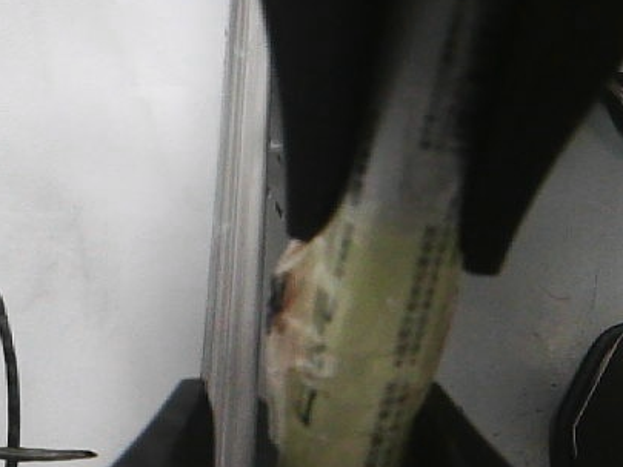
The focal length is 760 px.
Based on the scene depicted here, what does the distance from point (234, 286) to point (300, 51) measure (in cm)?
18.8

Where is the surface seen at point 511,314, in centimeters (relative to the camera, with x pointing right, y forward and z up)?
(28.7, 109.7, -11.6)

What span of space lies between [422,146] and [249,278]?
18.5cm

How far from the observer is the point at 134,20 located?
266 mm

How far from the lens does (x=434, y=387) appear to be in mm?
110

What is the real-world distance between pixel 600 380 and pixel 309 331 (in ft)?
3.042

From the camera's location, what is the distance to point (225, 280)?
26.1 cm

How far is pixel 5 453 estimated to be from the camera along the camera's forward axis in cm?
20.3

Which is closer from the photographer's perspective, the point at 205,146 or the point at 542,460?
the point at 205,146

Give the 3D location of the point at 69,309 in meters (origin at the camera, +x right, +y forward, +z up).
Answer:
(-0.071, 0.224, -0.022)

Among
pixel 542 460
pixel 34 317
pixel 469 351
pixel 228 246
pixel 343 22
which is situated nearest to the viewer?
pixel 343 22

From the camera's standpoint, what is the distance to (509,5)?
7.9cm

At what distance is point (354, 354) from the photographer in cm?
9.3

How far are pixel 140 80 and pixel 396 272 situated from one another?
19.3cm

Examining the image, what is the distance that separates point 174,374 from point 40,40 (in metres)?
0.114

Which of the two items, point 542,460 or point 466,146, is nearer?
point 466,146

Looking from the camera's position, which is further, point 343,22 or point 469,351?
point 469,351

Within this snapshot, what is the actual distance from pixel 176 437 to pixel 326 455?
0.020 metres

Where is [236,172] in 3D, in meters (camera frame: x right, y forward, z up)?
(-0.028, 0.276, 0.022)

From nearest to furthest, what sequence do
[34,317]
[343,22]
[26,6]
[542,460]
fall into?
[343,22] < [34,317] < [26,6] < [542,460]

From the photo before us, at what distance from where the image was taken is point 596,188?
1.148 metres

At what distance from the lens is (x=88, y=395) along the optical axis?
221 millimetres

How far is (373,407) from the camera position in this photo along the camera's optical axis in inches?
3.76
